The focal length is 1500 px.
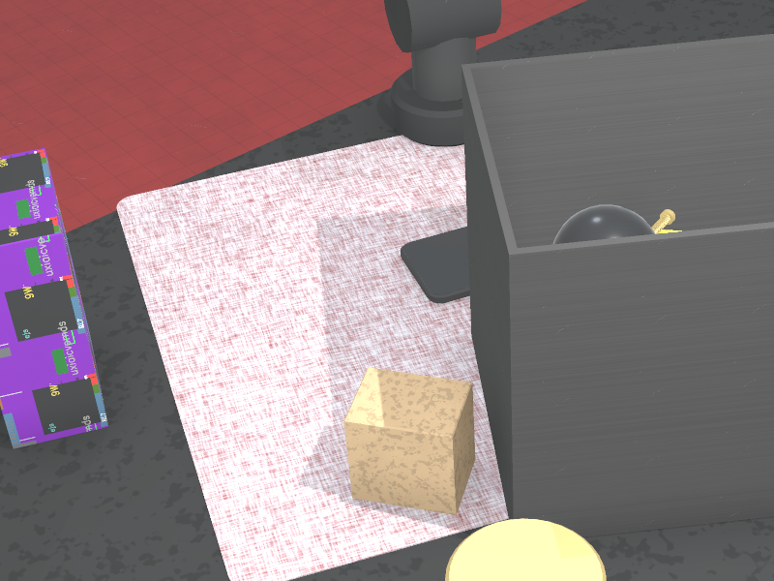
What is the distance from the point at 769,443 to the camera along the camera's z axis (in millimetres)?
879

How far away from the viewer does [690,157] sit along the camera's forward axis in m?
0.987

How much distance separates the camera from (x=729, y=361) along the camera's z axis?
0.837 m

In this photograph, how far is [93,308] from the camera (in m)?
1.125

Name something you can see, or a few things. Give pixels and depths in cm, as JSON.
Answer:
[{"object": "bolt", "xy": [664, 220], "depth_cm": 96.4}]

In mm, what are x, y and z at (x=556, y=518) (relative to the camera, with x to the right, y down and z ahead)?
(102, 137, 903)

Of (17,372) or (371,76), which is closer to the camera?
(17,372)

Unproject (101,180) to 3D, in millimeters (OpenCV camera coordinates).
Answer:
(-455, -175, 2390)

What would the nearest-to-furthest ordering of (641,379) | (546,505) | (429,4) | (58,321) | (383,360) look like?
(641,379) < (546,505) < (58,321) < (383,360) < (429,4)

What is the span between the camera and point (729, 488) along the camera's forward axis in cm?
90.0

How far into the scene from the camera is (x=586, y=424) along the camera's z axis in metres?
0.857

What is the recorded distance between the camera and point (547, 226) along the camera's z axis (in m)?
1.011

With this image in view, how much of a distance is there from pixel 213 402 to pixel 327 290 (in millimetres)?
140

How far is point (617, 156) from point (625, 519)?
23.8 centimetres

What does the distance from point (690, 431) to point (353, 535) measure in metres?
0.216

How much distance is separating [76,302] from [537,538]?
1.166 ft

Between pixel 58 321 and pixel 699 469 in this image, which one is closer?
pixel 699 469

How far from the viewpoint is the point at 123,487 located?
975 mm
